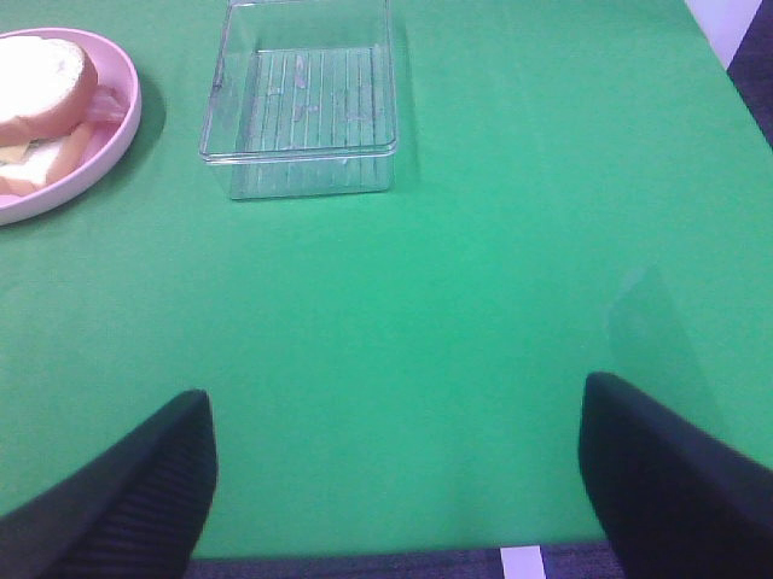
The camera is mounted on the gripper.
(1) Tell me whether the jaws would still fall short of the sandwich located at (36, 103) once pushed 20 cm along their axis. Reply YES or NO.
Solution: YES
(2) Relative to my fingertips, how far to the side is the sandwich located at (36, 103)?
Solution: 236 mm left
